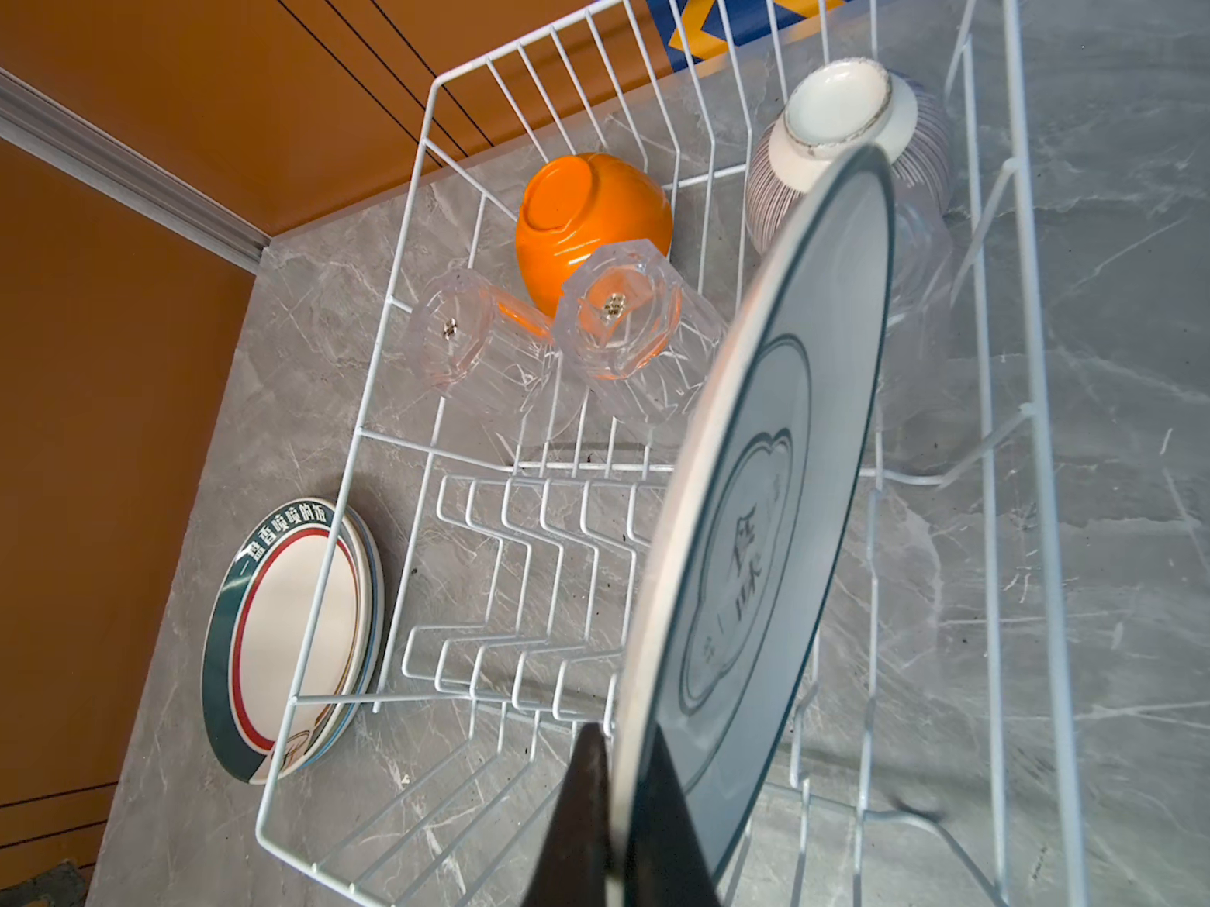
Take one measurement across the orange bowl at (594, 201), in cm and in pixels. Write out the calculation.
Real size ≈ 10.0 cm
Edge pixels: (517, 258), (654, 183)
Size in pixels = √((654 − 517)² + (258 − 183)²) = 156 px
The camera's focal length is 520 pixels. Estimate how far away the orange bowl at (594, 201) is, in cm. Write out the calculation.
Distance = focal length × real size ÷ size in pixels = 520 × 10.0 ÷ 156 = 33.3 cm
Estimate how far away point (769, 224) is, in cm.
28.8
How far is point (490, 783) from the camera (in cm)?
33.9
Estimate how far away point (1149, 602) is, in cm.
22.0
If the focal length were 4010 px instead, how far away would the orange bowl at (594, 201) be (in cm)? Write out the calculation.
Distance = focal length × real size ÷ size in pixels = 4010 × 10.0 ÷ 156 = 257.1 cm
